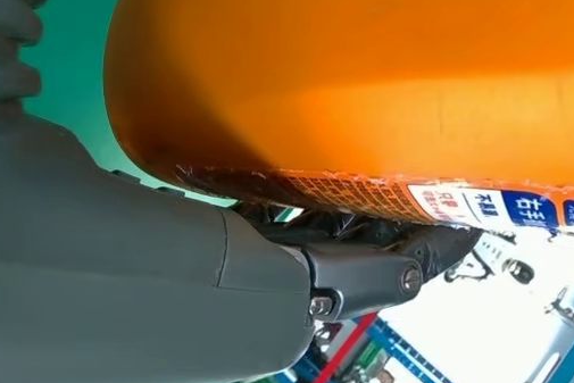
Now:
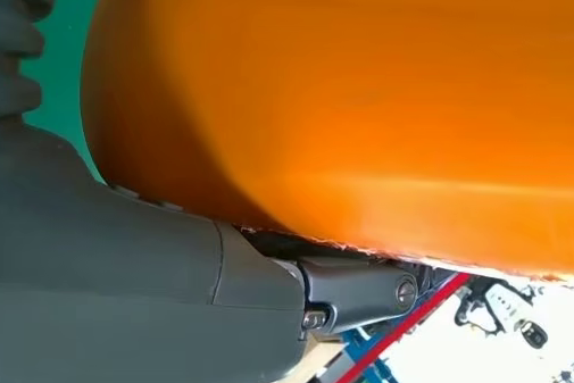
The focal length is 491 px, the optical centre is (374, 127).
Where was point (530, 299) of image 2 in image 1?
[512, 239]
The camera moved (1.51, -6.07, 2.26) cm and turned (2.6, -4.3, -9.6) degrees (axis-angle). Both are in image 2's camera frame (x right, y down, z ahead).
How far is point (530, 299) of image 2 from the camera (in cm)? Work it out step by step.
Match in image 1: (512, 239)
Lens distortion: small
Corrected for the turn = (512, 239) rotated by (-2.6, 4.3, 9.6) degrees = (531, 291)
Parallax in y = 291 − 299 = -8 px, too small to triangulate
Depth ≈ 385.9 cm
